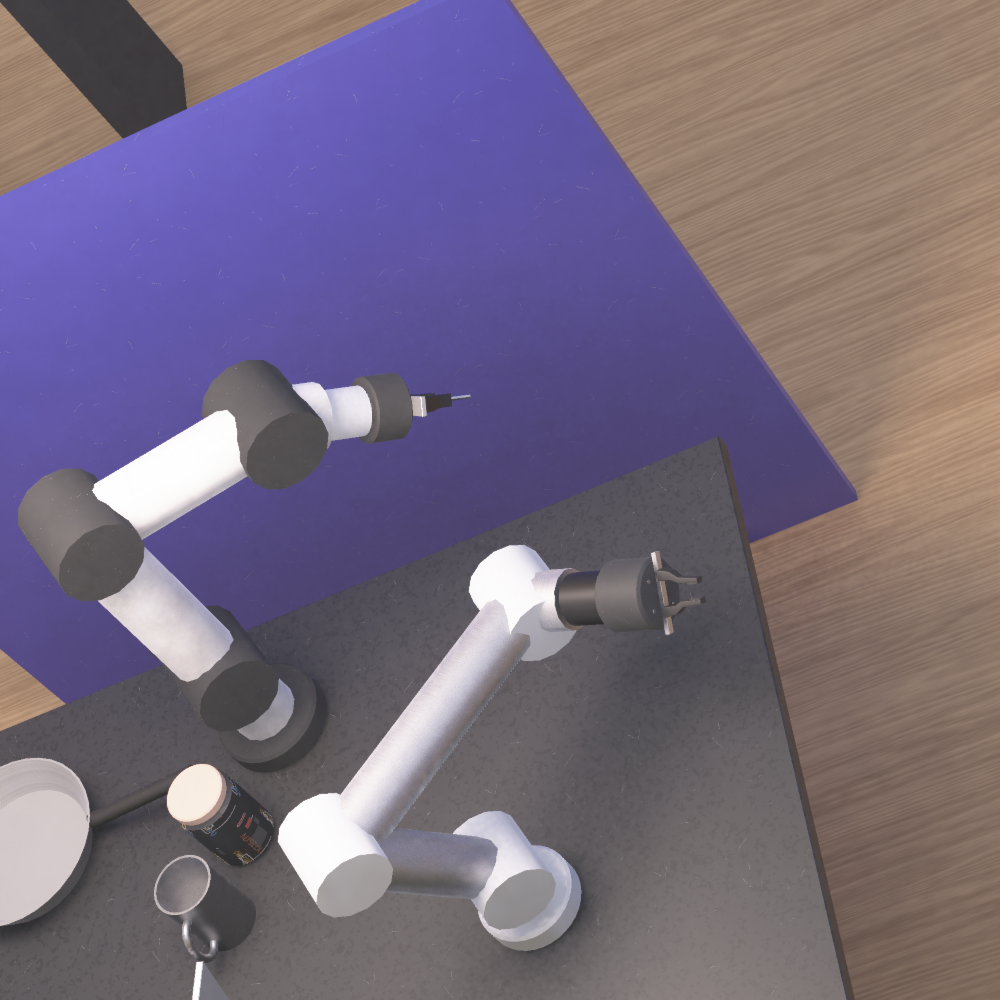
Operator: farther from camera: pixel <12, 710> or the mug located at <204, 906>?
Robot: Pixel <12, 710>.
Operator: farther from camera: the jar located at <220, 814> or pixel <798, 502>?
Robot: Pixel <798, 502>.
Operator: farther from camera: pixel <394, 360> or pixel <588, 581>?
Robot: Pixel <394, 360>.
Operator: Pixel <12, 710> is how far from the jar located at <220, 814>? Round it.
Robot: 138 centimetres.
